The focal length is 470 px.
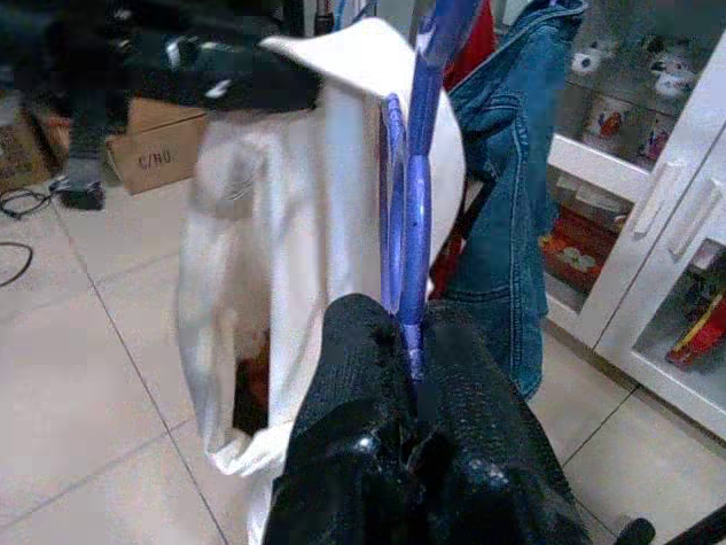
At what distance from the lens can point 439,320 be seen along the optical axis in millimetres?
84

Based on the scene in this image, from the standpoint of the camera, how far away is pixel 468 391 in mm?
66

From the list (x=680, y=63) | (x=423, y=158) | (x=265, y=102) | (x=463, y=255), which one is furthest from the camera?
(x=680, y=63)

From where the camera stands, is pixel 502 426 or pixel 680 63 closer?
pixel 502 426

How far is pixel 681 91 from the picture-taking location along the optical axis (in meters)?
0.76

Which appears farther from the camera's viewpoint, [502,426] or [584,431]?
[584,431]

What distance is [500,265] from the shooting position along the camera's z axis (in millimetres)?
379

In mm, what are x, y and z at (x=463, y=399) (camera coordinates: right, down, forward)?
(14, 18, 64)

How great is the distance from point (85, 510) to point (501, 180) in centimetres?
93.3

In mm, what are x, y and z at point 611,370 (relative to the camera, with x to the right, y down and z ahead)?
(567, 223, 1053)

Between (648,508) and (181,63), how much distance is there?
104.0 cm

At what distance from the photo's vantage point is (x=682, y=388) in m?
0.92

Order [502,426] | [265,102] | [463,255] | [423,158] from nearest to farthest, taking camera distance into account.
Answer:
[502,426] → [423,158] → [265,102] → [463,255]

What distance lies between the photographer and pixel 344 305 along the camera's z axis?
0.09 meters

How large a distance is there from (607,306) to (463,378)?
1.01m

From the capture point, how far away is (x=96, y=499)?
33.69 inches

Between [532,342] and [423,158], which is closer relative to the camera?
[423,158]

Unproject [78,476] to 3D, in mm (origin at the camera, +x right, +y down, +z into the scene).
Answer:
(-547, 393, 886)

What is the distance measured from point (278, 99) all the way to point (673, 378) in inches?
40.66

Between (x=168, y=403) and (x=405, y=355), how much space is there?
3.451 feet

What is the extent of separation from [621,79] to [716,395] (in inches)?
24.95

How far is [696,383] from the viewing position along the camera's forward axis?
0.92 metres

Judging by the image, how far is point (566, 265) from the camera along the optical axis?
3.716ft
